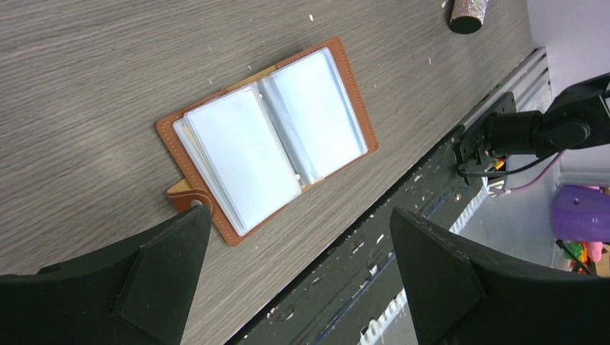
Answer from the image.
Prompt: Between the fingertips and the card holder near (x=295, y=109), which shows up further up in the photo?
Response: the card holder near (x=295, y=109)

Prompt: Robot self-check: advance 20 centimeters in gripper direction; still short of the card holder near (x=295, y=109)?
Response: no

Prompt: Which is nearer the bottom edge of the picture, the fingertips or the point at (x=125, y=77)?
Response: the fingertips

